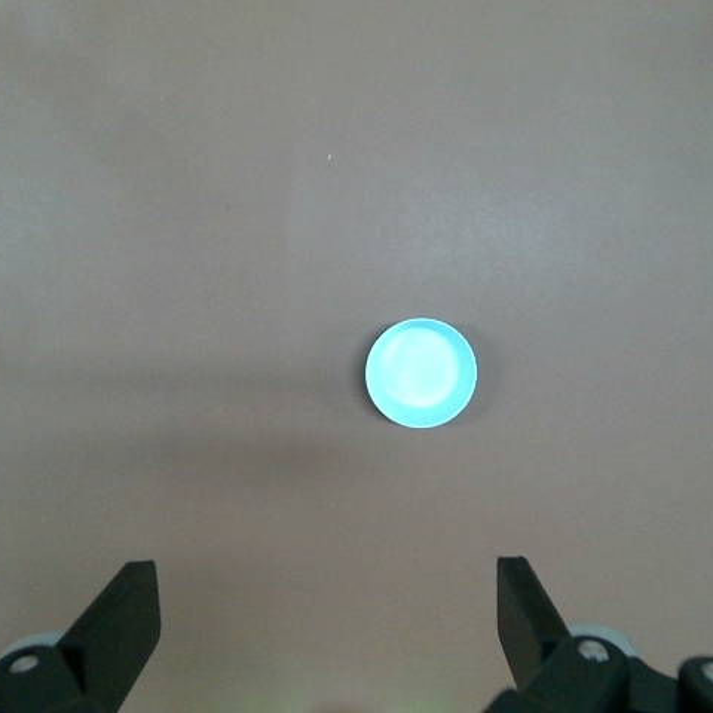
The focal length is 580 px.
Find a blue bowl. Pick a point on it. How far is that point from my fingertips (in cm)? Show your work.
Where the fingertips would meet: pixel (328, 568), depth ≈ 16.4 cm
Blue bowl: pixel (419, 364), depth ≈ 66.0 cm
Ahead = object depth - fingertip depth = 66.0 - 16.4 = 49.6 cm
Right of the fingertips ≈ 7.2 cm
Down from the fingertips ≈ -5.3 cm
Total distance = √(ahead² + right² + down²) = √(49.6² + 7.2² + (-5.3)²) = 50.4 cm
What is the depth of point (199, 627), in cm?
71.4
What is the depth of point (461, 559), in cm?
69.5
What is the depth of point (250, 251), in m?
0.656
